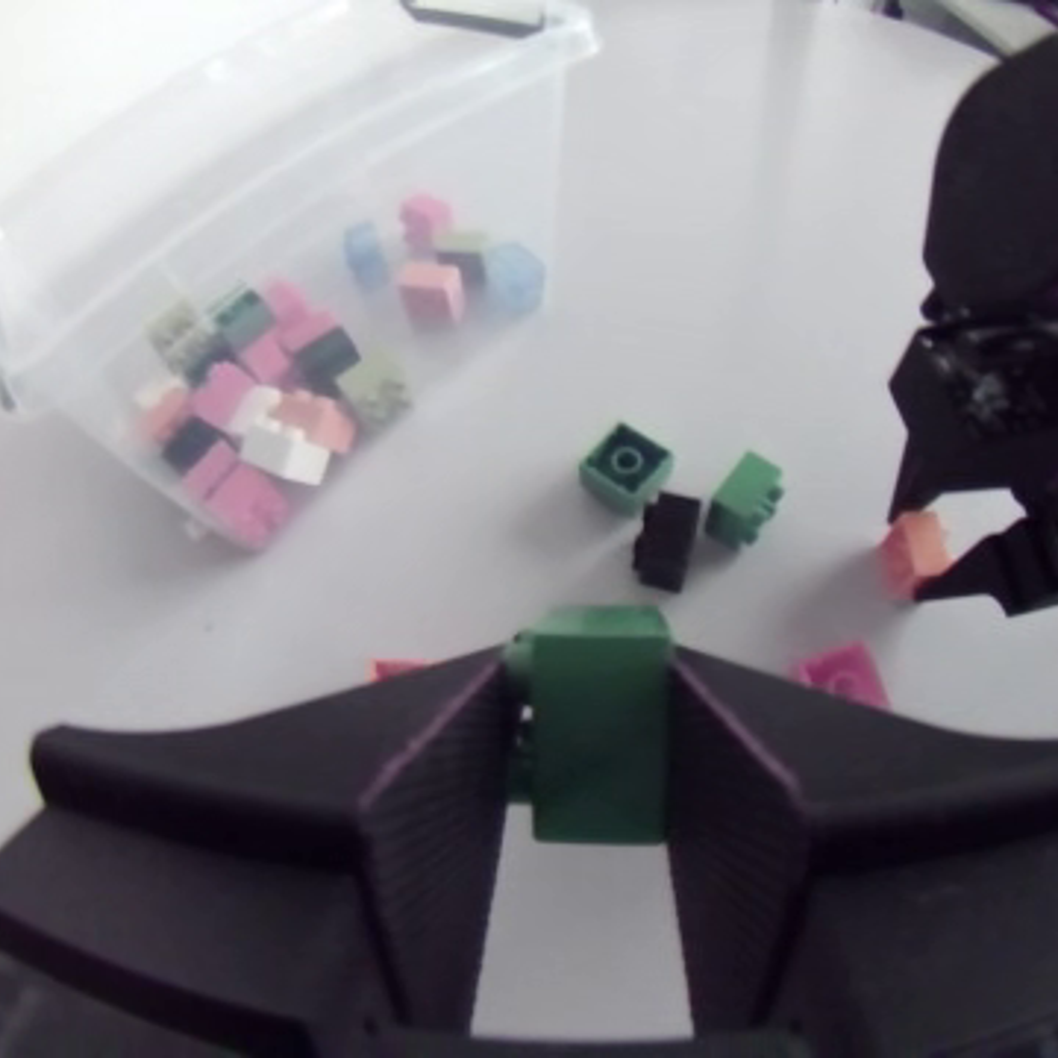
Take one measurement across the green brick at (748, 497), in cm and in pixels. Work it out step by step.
Real span ≈ 4.2 cm
Opposite edges: (720, 540), (772, 461)
Apparent span = √((772 - 720)² + (540 - 461)²) = 95 px
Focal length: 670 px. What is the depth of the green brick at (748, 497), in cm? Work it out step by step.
Depth = focal length × real span / apparent span = 670 × 4.2 / 95 = 29.6 cm
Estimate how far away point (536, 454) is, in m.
0.332
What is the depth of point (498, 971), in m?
0.207
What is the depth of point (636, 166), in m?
0.468
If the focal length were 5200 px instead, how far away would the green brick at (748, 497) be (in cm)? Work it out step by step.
Depth = focal length × real span / apparent span = 5200 × 4.2 / 95 = 229.9 cm
